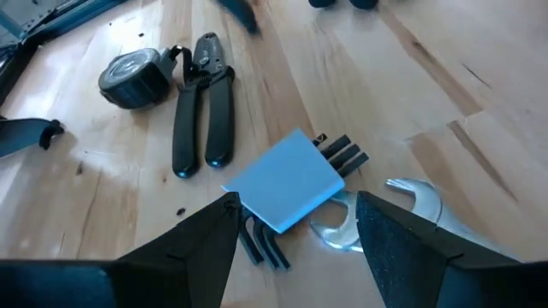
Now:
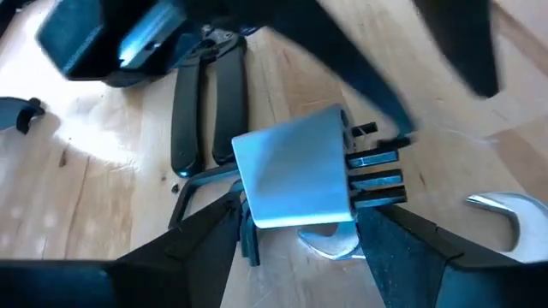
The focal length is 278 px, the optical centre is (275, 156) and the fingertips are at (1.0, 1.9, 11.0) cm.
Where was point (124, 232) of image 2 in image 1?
[131, 222]
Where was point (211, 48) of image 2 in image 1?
[206, 77]
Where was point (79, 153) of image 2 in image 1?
[93, 163]
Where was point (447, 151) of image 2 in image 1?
[378, 150]
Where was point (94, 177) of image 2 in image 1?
[106, 181]
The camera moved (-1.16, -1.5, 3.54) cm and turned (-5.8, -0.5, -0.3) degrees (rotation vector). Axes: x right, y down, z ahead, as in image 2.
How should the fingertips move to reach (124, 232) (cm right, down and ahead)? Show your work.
Same point in image 1: (131, 222)
Lens distortion: small
With the camera's turn undone = (131, 222) rotated by (5.8, 0.5, 0.3) degrees = (136, 192)
Disparity in y = 192 − 232 = -40 px
Pixels from centre = 192 − 156 = 36 px
Depth = (focal length × move down − pixels from centre × move ahead) ÷ disparity = (278 × (-1.5) − 36 × 3.54) ÷ (-40) = (-417 − 127.44) ÷ (-40) = -544.44 ÷ (-40) = 13.6 cm
Right of the camera = (x − centre x) × depth ÷ focal length = (124 − 275) × 13.6 ÷ 278 = -7.4 cm
Down from the camera = (y − centre y) × depth ÷ focal length = (232 − 156) × 13.6 ÷ 278 = 3.7 cm
From the fingertips = (right, down, depth) − fingertips = (-7.4, 3.7, 13.6) − (1.0, 1.9, 11.0) = (-8.4, 1.8, 2.6) cm
Between the fingers? no
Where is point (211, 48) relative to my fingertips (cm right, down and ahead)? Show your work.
Same point in image 1: (206, 77)
Lens distortion: small
With the camera's turn undone = (206, 77) rotated by (5.8, 0.5, 0.3) degrees = (207, 45)
Disparity in x = 207 − 211 = -4 px, too small to triangulate
Estimated depth ≈ 17.1 cm
Right of the camera = (x − centre x) × depth ÷ focal length = (211 − 275) × 17.1 ÷ 278 = -3.9 cm
Down from the camera = (y − centre y) × depth ÷ focal length = (48 − 156) × 17.1 ÷ 278 = -6.6 cm
From the fingertips = (right, down, depth) − fingertips = (-3.9, -6.6, 17.1) − (1.0, 1.9, 11.0) = (-4.9, -8.5, 6.1) cm
Between the fingers? no
